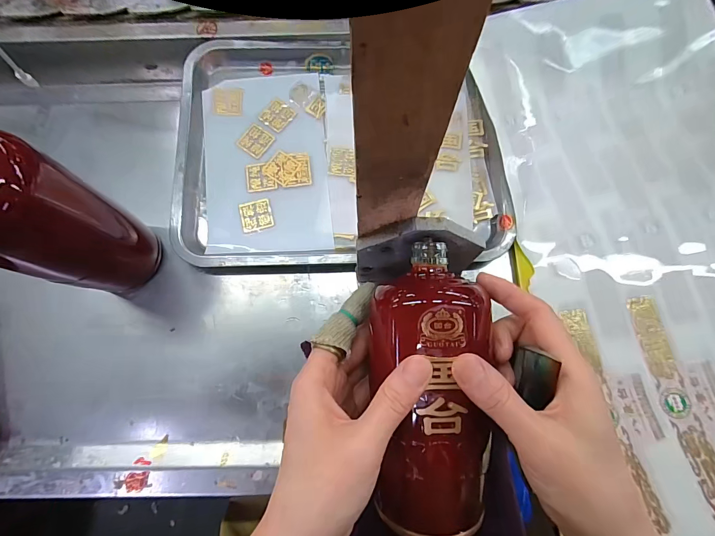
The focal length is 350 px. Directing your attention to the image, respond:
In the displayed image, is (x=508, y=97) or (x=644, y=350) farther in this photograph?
(x=508, y=97)

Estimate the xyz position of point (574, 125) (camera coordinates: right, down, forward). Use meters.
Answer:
(0.239, -0.157, 0.380)

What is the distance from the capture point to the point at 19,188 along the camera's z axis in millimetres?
222

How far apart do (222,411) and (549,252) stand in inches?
13.92

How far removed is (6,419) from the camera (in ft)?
1.064

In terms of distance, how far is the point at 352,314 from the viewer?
246 millimetres

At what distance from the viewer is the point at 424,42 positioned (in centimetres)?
10.7

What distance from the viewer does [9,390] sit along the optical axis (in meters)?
0.330

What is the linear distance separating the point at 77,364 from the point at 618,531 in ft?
1.415

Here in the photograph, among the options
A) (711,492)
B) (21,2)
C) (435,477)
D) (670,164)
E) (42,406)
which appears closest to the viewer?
(435,477)

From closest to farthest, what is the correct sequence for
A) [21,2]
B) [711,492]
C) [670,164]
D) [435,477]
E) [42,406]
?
[435,477] → [711,492] → [42,406] → [670,164] → [21,2]

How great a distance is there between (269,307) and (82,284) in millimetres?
159

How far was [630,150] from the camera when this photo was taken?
37.0 centimetres

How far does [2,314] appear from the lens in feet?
1.152

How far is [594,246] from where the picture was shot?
347mm

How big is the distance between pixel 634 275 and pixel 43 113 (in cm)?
69.3

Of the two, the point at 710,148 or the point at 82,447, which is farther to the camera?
the point at 710,148

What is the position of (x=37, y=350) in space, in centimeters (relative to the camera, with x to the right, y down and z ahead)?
(-31.2, 8.1, 33.8)

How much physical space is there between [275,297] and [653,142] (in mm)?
434

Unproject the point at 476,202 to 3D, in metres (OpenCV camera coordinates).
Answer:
(0.126, -0.069, 0.367)

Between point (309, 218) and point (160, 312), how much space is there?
0.585 feet

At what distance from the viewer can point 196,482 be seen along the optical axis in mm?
308

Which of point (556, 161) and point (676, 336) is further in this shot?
point (556, 161)
